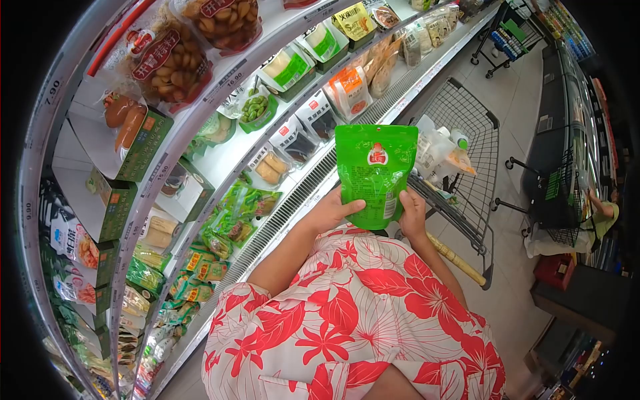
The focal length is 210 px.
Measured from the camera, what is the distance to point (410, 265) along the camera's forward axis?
0.333m

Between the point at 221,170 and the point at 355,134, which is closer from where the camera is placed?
the point at 355,134

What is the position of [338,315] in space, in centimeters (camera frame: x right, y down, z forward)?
(1.3, 12.0, 21.2)

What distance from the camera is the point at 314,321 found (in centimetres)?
20.6

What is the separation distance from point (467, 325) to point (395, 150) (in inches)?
12.28

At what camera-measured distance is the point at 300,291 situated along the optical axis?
0.843 feet

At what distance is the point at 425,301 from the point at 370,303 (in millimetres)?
85

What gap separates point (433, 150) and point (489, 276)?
58.9 cm

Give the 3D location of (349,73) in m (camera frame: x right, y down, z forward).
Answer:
(0.095, -0.585, 0.735)

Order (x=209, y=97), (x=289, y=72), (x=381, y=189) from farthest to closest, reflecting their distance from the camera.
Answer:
1. (x=289, y=72)
2. (x=381, y=189)
3. (x=209, y=97)

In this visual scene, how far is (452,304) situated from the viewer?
248 millimetres

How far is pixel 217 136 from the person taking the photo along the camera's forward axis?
510mm

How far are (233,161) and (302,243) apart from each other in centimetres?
35.8

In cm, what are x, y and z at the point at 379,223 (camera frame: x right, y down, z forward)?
(10.5, 2.7, 40.7)

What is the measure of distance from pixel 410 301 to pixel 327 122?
2.669 ft

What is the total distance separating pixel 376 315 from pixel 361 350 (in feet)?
0.173

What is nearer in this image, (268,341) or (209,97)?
(268,341)

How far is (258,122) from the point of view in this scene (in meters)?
0.535

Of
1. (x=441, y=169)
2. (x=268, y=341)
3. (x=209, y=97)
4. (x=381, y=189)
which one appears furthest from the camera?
(x=441, y=169)

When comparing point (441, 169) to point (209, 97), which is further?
point (441, 169)

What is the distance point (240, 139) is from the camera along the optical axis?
1.857 feet

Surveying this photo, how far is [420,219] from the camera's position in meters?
0.382

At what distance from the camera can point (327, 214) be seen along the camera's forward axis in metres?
0.382
